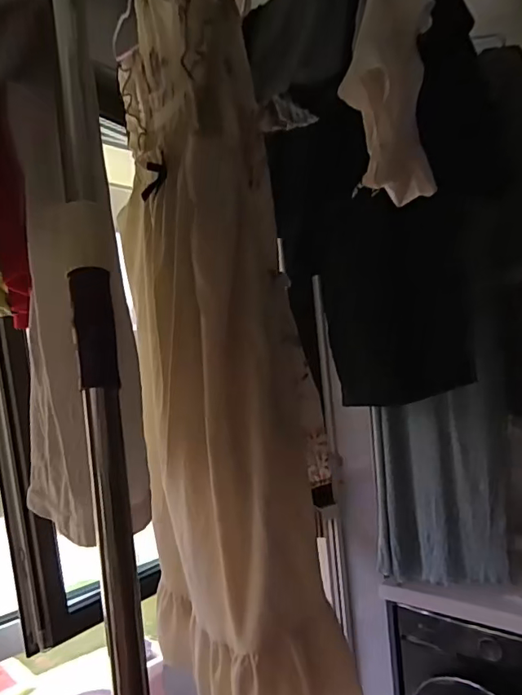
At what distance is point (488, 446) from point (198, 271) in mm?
752

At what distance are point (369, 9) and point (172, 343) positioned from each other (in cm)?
43.9

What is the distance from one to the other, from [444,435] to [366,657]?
1.103m

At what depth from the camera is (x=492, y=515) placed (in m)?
1.022

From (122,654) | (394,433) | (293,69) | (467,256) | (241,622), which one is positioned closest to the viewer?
(122,654)

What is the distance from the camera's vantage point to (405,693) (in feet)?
5.084

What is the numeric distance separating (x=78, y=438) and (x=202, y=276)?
1.035 feet

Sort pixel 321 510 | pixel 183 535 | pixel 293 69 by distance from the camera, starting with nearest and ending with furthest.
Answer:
pixel 183 535
pixel 293 69
pixel 321 510

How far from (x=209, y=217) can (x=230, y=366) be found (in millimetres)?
160

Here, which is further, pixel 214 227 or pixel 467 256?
pixel 467 256

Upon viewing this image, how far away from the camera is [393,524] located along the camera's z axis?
1135 mm

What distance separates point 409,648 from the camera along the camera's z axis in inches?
61.57

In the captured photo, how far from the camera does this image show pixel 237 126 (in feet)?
1.977

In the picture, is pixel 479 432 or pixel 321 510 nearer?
pixel 479 432

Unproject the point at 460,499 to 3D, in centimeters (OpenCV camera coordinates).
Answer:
(41.0, 33.5, 105.8)

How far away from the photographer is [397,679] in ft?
5.185

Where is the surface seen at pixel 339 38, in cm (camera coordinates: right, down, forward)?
(8.7, -36.6, 71.4)

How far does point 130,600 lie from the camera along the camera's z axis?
0.838 feet

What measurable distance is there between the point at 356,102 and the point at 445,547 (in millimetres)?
878

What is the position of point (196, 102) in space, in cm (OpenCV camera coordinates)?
(-7.6, -25.4, 58.8)

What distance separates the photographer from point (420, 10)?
2.113 ft

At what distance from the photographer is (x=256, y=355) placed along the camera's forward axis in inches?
22.31

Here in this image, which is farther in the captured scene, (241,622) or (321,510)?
(321,510)
